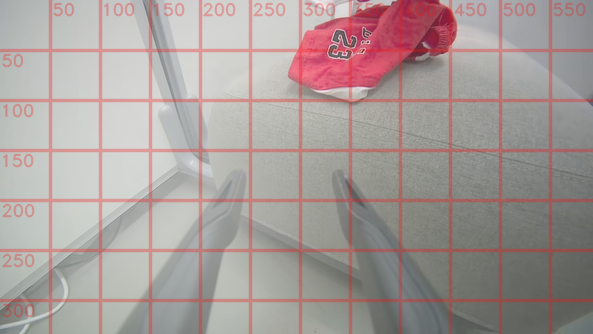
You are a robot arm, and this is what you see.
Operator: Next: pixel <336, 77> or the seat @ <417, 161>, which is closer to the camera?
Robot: the seat @ <417, 161>
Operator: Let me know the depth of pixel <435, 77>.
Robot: about 28.5 cm
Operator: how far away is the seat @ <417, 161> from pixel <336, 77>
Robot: about 12.8 cm
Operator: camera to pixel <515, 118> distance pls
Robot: about 22.0 cm
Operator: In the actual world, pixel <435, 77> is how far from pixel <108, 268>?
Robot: about 69.0 cm
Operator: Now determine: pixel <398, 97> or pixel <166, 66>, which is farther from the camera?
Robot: pixel <166, 66>
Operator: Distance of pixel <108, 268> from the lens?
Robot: about 46.6 cm
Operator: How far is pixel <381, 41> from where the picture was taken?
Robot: about 27.3 cm
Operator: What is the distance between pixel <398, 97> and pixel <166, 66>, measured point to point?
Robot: about 51.4 cm
